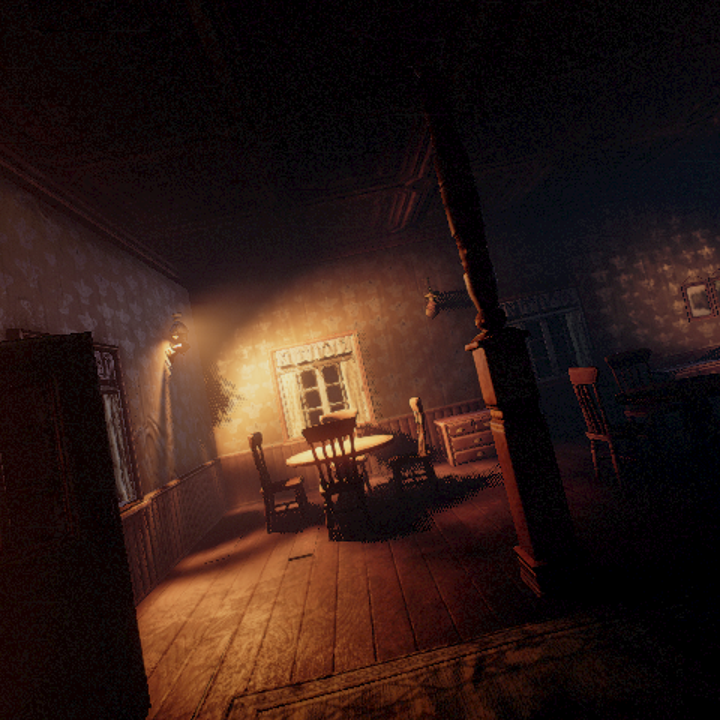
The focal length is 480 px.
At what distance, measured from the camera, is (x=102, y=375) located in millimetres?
4589

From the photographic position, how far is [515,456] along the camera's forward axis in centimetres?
315

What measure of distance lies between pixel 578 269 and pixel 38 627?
859cm

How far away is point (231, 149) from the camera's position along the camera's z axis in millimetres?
4426

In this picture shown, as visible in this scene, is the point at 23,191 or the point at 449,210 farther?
the point at 23,191

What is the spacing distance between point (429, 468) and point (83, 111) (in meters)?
5.00

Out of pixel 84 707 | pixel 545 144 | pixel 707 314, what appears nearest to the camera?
pixel 84 707

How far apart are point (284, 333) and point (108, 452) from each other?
5.41 metres

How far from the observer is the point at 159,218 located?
5590mm

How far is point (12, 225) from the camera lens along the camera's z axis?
3756 millimetres

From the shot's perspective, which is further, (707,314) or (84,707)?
(707,314)

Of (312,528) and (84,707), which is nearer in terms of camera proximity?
(84,707)

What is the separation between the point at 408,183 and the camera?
243 inches

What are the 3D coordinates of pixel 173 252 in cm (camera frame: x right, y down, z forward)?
(-270, -156, 683)

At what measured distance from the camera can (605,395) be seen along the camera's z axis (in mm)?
8274

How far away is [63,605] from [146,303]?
14.0 ft

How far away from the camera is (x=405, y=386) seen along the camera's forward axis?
8.23m

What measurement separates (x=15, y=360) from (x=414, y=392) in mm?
6233

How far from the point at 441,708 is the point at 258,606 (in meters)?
2.04

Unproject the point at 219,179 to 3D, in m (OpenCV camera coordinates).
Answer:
(-1.48, -1.92, 4.96)

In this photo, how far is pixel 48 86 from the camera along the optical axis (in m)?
3.15

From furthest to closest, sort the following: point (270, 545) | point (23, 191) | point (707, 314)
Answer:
point (707, 314), point (270, 545), point (23, 191)

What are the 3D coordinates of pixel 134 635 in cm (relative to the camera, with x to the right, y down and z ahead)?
(-130, 157, 285)
